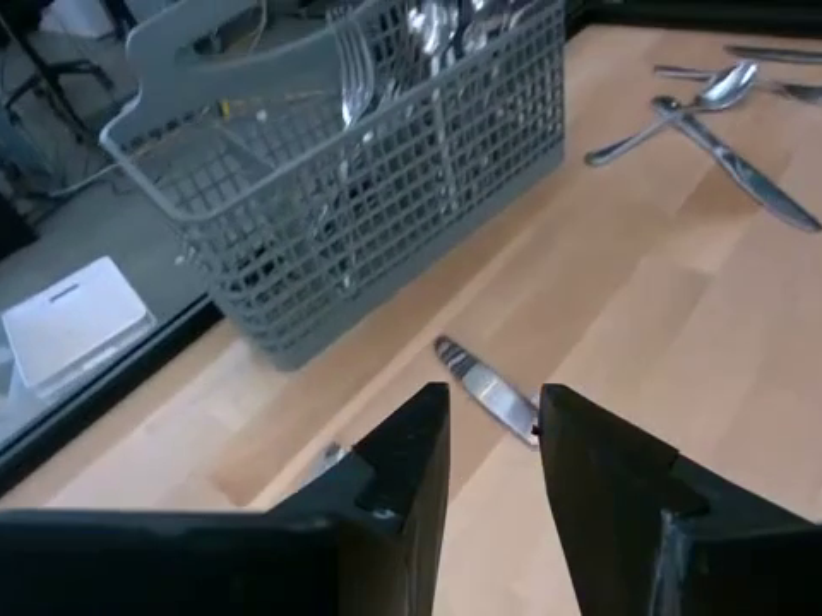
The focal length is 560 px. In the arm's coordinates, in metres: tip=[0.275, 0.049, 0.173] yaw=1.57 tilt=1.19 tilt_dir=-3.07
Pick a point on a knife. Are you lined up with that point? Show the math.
Knife: at (485, 392)
Going straight down, the gripper lands: below the image
Offset right in the image: about -0.007 m
Offset up in the image: about 0.148 m
Image right, in the arm's axes = (cos(yaw), sin(yaw)) = (cos(1.57), sin(1.57)) = (0.001, 1.000)
Image up, in the arm's axes = (-sin(yaw), cos(yaw)) = (-1.000, 0.001)
Move = offset right * image right + offset up * image up = -0.007 * (0.001, 1.000) + 0.148 * (-1.000, 0.001) = (-0.148, -0.007) m
New position = tip + move = (0.275, 0.049) + (-0.148, -0.007) = (0.127, 0.042) m
Distance to move = sqrt((-0.148)^2 + (-0.007)^2) = 0.148 m
Lined up (within 0.02 m)? 0.148 >= 0.02, so no
